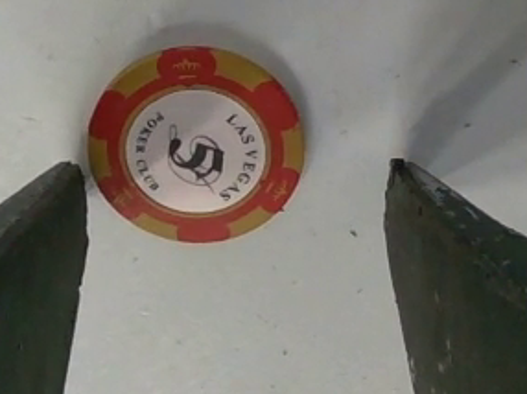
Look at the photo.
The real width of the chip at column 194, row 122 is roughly 3.9 cm.
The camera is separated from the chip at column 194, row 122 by 14.5 cm.
